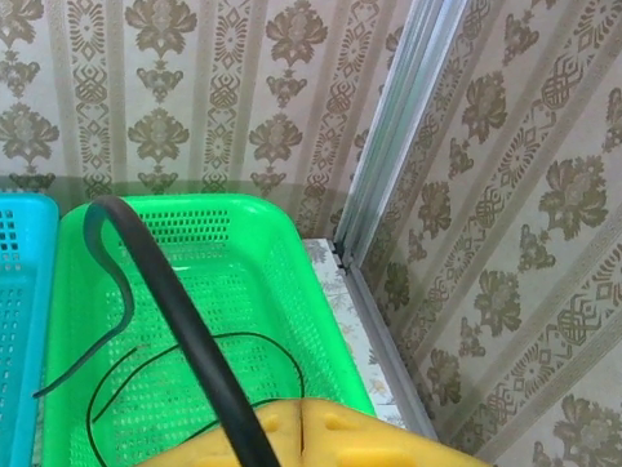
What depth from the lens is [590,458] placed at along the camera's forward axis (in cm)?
40.4

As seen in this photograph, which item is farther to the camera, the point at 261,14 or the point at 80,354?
the point at 261,14

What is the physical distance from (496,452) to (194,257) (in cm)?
40.8

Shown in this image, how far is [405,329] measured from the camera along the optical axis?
0.666 meters

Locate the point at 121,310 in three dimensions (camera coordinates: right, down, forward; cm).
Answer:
(-21.9, 8.9, 57.7)

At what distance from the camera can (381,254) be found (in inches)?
28.55

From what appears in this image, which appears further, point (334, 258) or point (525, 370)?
point (334, 258)

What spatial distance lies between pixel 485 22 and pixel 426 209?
21.4 cm

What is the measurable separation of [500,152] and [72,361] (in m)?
0.440

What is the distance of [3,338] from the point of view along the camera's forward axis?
0.519 meters

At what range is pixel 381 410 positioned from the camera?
0.560m

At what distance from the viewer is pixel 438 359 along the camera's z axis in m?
0.601

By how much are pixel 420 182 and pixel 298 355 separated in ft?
0.840

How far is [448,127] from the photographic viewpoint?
566 mm

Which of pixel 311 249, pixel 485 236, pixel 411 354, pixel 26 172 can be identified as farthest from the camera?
pixel 311 249

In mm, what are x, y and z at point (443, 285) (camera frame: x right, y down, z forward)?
(152, 60, 585)

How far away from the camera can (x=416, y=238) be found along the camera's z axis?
0.635 meters
